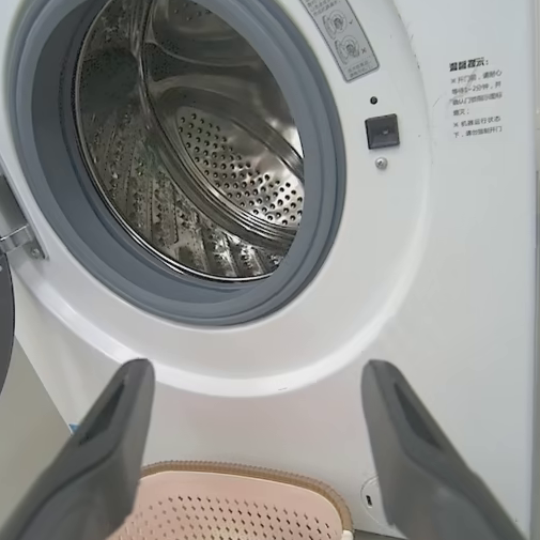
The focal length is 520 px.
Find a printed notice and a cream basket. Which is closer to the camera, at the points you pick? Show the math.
Printed notice: pixel (477, 78), depth ~ 29.8 cm
Cream basket: pixel (211, 508), depth ~ 57.5 cm
Compare the depths: 29.8 < 57.5
Answer: printed notice
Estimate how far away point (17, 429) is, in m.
0.883
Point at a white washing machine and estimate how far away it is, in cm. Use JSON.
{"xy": [182, 51], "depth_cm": 70.9}
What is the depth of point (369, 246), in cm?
40.1
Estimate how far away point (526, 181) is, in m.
0.316
